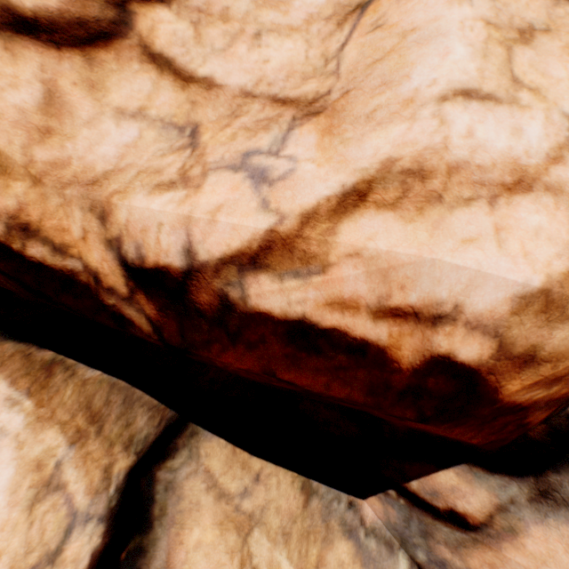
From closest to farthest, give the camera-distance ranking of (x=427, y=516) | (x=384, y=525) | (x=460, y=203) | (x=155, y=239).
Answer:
(x=460, y=203) < (x=155, y=239) < (x=427, y=516) < (x=384, y=525)

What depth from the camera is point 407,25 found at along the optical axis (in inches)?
113

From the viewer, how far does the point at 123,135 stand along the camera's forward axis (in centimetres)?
291

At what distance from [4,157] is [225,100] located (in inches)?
85.8

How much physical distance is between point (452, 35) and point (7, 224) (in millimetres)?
4533

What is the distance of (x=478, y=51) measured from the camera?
8.40 feet

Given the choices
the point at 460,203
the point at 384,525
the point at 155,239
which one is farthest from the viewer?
the point at 384,525

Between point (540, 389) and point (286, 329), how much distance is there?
2183mm

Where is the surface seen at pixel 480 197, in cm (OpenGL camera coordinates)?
(146, 64, -212)

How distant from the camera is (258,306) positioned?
8.08 ft

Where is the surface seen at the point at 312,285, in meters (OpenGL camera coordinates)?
(0.22, -0.01, -2.26)

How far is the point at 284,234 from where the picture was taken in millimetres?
2213

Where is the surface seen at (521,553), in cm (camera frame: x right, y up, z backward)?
(237, -269, -285)

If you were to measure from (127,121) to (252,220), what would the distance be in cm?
191

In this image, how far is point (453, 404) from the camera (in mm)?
2375

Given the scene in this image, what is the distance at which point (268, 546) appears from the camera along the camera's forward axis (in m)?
3.55

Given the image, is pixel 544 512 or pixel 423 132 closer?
pixel 423 132

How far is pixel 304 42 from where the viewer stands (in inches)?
130

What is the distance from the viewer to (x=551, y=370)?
2.22m

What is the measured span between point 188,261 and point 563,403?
379 cm

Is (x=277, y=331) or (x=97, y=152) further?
(x=97, y=152)

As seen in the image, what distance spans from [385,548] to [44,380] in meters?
5.03

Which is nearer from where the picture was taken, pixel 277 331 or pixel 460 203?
pixel 460 203
